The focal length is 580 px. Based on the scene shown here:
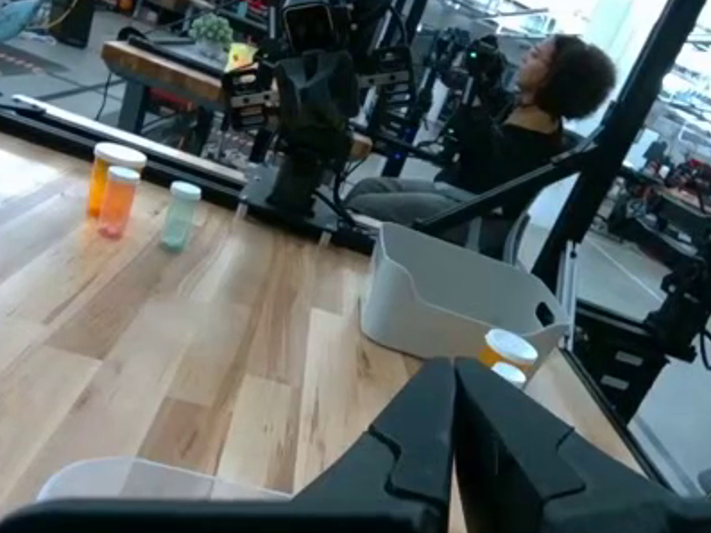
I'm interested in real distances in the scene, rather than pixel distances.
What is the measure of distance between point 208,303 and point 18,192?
229 mm

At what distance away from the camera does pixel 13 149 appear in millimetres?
676

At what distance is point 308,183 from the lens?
0.742 metres

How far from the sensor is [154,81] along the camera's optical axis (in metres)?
1.714

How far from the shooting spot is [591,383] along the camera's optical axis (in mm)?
623

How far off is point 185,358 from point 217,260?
0.622 ft

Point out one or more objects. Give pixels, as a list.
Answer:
- person (550,93)

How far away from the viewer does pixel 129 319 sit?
444 mm

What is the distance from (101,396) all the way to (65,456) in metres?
0.055

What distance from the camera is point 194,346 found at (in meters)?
0.440

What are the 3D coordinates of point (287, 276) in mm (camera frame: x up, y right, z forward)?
(-11, -70, 618)

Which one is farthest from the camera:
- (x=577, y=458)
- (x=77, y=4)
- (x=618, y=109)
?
(x=77, y=4)

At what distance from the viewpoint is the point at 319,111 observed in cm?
65.6

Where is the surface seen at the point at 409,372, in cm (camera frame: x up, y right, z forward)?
(-9.5, 4.9, 51.4)

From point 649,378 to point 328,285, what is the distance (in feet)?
1.754

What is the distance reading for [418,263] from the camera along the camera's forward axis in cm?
64.6

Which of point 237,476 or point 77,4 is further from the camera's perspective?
point 77,4

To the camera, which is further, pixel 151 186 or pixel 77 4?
pixel 77 4
